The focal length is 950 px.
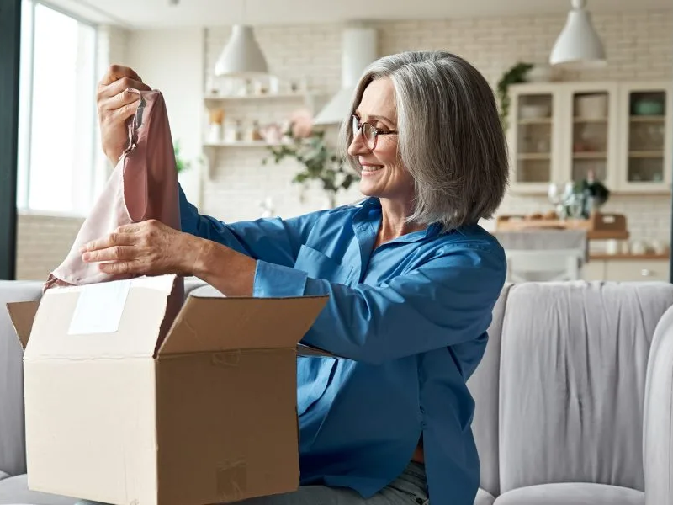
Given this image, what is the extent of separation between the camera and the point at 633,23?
8104 millimetres

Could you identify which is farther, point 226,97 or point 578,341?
point 226,97

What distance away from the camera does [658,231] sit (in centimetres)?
798

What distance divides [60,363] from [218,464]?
0.75 feet

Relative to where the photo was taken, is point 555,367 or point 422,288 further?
point 555,367

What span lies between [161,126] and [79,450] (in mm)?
490

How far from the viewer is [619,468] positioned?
2.08 meters

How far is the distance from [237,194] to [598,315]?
22.8 ft

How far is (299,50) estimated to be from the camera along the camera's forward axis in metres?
8.72

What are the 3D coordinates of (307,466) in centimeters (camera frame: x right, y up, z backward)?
(-4, -31, -139)

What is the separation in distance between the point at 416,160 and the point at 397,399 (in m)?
0.36

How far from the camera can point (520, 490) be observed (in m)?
2.06

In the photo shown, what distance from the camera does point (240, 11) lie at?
834 centimetres

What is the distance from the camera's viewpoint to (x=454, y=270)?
137 centimetres

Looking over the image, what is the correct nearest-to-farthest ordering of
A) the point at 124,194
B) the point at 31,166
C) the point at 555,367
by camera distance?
the point at 124,194 < the point at 555,367 < the point at 31,166

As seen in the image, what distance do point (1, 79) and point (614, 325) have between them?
2.03m

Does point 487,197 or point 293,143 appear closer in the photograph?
point 487,197

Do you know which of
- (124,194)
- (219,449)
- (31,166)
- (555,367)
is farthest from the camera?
(31,166)

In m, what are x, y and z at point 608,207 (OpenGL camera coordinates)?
(2.31, 0.38, -8.04)

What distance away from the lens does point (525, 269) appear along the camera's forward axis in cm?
512

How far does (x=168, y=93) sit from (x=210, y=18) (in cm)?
83

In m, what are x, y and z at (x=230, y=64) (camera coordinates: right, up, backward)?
(-0.66, 1.17, -5.93)

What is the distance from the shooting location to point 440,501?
1386 millimetres
